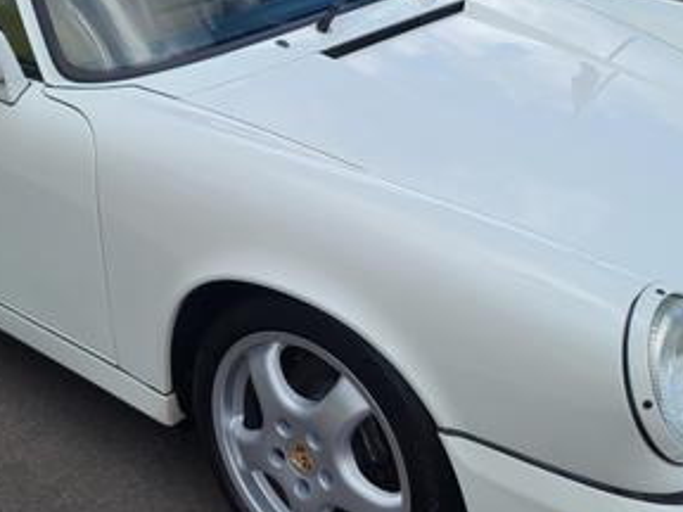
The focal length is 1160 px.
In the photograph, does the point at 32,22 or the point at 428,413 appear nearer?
the point at 428,413

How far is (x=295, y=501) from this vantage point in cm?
246

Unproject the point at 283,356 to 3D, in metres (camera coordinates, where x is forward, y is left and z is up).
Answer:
(2.38, 0.12, -0.21)

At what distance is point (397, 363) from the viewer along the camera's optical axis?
2055 mm

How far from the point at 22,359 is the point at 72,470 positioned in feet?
1.91

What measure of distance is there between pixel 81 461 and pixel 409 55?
1300 mm

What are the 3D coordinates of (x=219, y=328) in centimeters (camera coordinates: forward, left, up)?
(239, 25, -15)

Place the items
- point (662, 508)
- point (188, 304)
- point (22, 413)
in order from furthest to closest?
1. point (22, 413)
2. point (188, 304)
3. point (662, 508)

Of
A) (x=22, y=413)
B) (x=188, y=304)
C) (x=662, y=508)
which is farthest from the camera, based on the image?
(x=22, y=413)

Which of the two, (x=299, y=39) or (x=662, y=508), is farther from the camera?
(x=299, y=39)

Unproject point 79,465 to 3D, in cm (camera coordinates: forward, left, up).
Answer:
(291, 66, -53)

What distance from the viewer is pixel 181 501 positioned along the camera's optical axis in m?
2.78

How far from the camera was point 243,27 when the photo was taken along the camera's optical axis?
2773 mm

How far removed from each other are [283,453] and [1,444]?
0.95 meters

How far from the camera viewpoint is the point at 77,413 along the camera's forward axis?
3115mm

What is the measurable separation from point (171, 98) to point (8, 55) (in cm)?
42

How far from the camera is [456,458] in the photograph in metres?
2.03

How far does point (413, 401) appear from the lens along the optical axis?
207cm

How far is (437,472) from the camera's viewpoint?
208cm

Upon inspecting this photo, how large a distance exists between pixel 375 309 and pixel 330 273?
4.7 inches

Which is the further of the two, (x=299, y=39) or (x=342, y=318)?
(x=299, y=39)

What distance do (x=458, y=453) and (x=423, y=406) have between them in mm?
104

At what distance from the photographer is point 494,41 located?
9.41 ft
